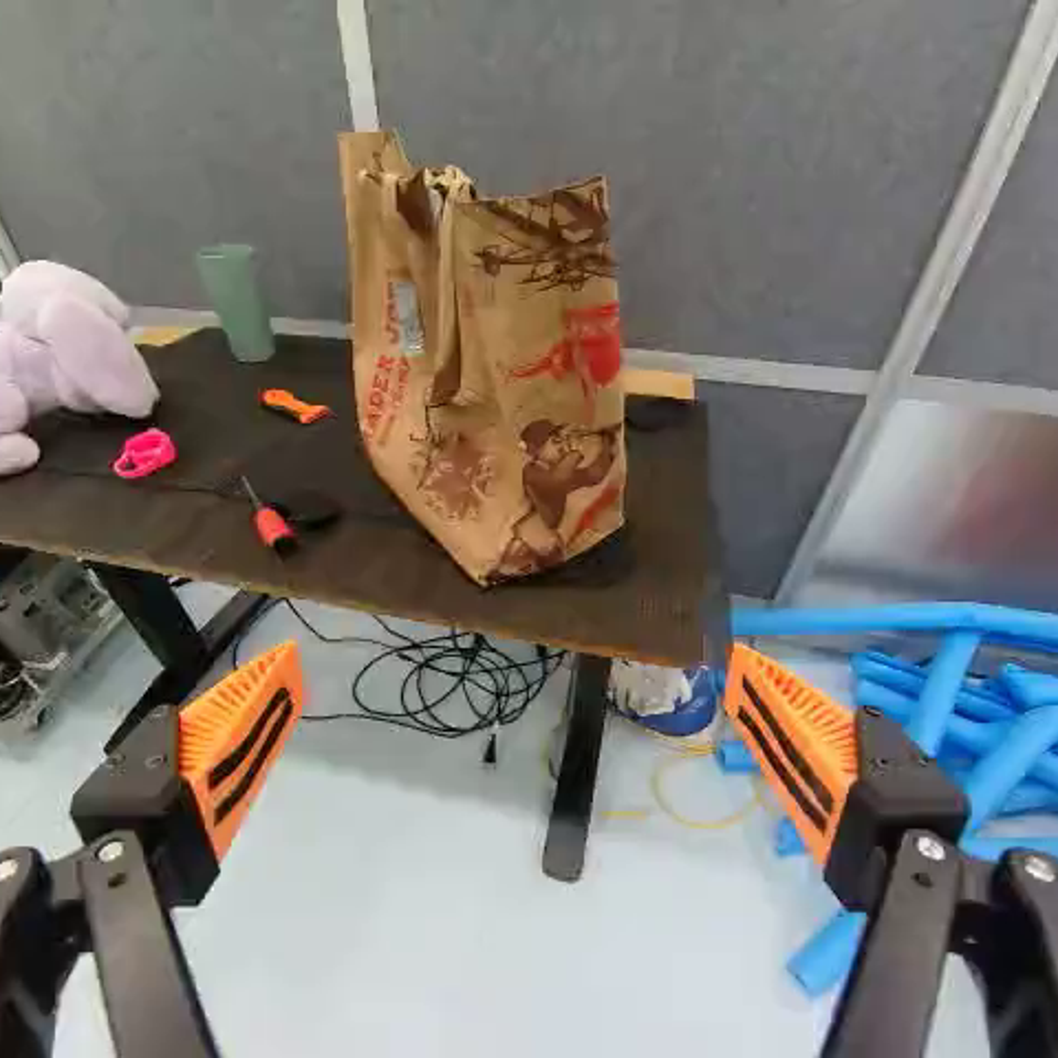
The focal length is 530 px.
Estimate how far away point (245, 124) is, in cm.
80.1
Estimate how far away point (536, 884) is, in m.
0.854
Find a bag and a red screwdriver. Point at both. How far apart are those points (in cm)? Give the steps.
Bag: at (455, 380), depth ≈ 47.7 cm
Red screwdriver: at (272, 530), depth ≈ 54.4 cm
Gap in the image plane ≈ 23.8 cm
Depth gap = 54.4 - 47.7 = 6.7 cm
Distance = √(gap in the image plane² + depth gap²) = √(23.8² + 6.7²) = 24.7 cm
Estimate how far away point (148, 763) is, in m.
0.122
